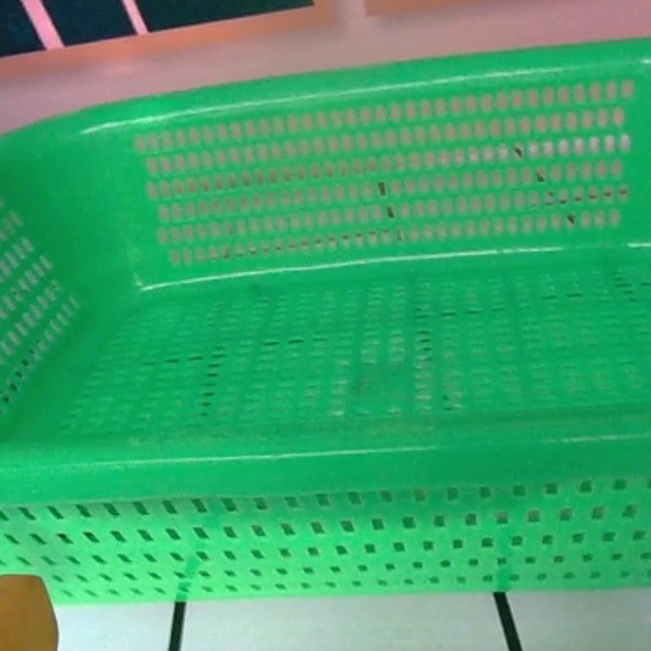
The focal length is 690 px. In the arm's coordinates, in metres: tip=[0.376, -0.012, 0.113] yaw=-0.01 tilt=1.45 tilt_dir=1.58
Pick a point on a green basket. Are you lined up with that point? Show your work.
Green basket: at (391, 431)
Going straight down, the gripper lands: below the image
Error right in the image ≈ 0.001 m
Error up in the image ≈ 0.038 m
Image right, in the arm's axes = (cos(yaw), sin(yaw)) = (cos(-0.01), sin(-0.01)) = (1.000, -0.010)
Image up, in the arm's axes = (-sin(yaw), cos(yaw)) = (0.010, 1.000)
Move = error right · image right + error up · image up = 0.001 · (1.000, -0.010) + 0.038 · (0.010, 1.000) = (0.001, 0.038) m
Goal = tip + move = (0.376, -0.012) + (0.001, 0.038) = (0.377, 0.026) m
Length of the move = √(0.001² + 0.038²) = 0.038 m
Lined up (within 0.02 m)? 0.038 ≥ 0.02, so no
